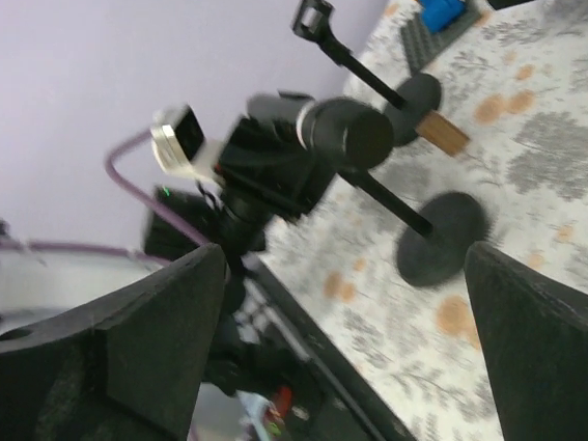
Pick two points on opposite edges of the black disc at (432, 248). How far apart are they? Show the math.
True span ~ 11.3 cm
Endpoints: (407, 281), (473, 198)
Apparent span = sqrt((473 - 407)**2 + (281 - 198)**2) = 106 px
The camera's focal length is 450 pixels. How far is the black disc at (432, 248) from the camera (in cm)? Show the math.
Distance from the camera = focal length * true span / apparent span = 450 * 11.3 / 106 = 48.0 cm
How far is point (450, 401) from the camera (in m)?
0.404
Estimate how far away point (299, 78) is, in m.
0.845
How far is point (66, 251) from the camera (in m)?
0.434
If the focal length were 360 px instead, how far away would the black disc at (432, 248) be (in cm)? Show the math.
Distance from the camera = focal length * true span / apparent span = 360 * 11.3 / 106 = 38.4 cm
